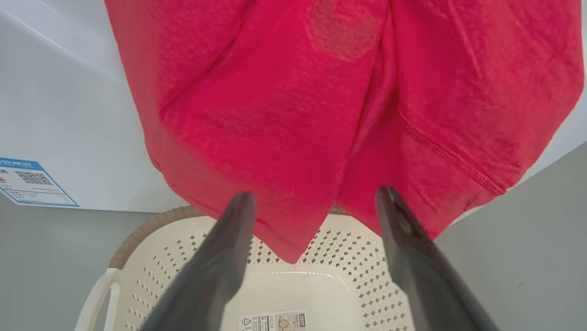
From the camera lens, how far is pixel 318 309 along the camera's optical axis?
0.396m

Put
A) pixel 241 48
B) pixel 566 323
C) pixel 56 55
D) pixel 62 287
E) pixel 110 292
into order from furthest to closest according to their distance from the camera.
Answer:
pixel 566 323
pixel 62 287
pixel 110 292
pixel 56 55
pixel 241 48

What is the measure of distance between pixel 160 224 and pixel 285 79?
0.668 ft

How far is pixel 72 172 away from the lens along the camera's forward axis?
1.005 ft

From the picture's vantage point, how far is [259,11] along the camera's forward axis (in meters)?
0.136

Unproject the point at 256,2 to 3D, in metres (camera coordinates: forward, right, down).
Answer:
(0.137, -0.017, -0.072)

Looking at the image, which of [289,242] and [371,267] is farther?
[371,267]

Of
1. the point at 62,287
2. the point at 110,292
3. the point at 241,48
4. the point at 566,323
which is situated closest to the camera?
the point at 241,48

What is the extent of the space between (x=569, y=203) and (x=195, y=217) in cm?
66.4

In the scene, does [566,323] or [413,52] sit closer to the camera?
[413,52]

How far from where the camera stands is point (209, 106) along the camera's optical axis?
0.158 meters

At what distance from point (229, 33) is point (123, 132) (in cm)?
15.1

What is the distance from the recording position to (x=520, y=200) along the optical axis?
54.1 centimetres

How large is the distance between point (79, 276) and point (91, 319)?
160mm

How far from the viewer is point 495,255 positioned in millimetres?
482

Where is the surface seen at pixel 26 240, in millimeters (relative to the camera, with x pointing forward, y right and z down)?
(375, -297, 83)

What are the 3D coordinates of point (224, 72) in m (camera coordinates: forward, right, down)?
(0.151, -0.033, -0.044)

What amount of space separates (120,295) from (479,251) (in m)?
0.474

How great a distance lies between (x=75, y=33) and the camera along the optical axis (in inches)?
7.31

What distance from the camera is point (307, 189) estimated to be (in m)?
0.189

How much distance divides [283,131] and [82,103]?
0.149m

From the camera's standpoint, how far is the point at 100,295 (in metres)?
0.250
